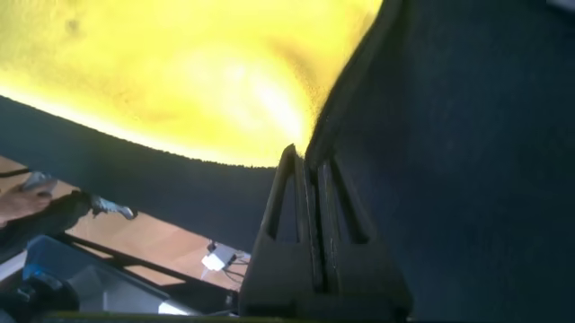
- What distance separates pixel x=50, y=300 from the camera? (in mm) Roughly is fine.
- Pixel x=50, y=300 appears at a camera distance of 354 mm.
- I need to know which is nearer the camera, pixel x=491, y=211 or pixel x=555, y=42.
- Weighing pixel x=491, y=211 against pixel x=555, y=42 for camera distance, the nearer is pixel x=555, y=42.
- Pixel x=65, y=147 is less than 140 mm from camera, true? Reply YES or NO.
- NO
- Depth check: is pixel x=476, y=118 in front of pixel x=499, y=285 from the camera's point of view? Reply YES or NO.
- YES
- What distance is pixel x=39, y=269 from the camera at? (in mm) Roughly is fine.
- The camera sees pixel x=39, y=269 at a depth of 374 mm.
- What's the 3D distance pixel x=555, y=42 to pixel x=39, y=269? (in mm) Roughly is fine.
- Between pixel x=555, y=42 and pixel x=39, y=269, the distance is 550 mm.
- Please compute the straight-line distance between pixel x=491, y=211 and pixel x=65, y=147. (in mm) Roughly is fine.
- The actual distance between pixel x=491, y=211 and pixel x=65, y=147 is close to 411 mm.
